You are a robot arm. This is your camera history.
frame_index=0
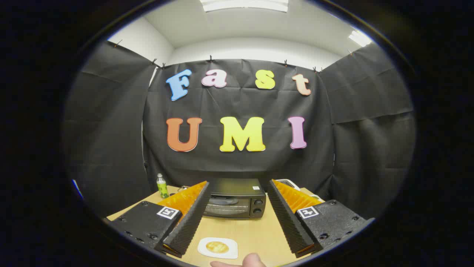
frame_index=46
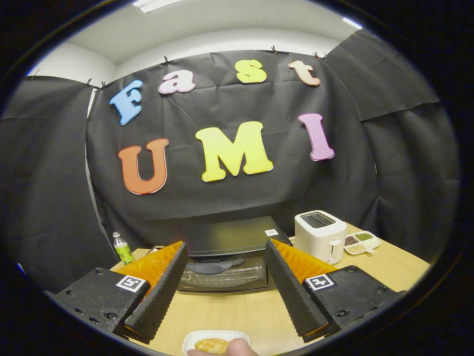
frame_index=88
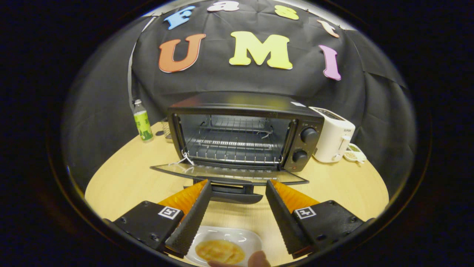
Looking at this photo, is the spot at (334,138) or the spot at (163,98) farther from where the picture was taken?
the spot at (163,98)
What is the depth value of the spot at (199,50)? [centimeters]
45.9cm
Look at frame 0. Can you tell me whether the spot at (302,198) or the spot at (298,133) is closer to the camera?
the spot at (302,198)
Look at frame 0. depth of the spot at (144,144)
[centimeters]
78.9cm
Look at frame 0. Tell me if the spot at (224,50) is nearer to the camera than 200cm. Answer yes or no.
yes
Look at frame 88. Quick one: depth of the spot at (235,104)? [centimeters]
21.7cm
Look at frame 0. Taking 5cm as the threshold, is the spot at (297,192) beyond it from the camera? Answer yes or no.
yes
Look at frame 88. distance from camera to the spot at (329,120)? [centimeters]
26.8cm
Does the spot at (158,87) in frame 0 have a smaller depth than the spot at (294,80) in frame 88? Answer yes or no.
no
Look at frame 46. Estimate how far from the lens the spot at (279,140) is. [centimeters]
75.5cm
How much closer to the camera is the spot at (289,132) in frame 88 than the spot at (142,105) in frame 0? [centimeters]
52.6cm
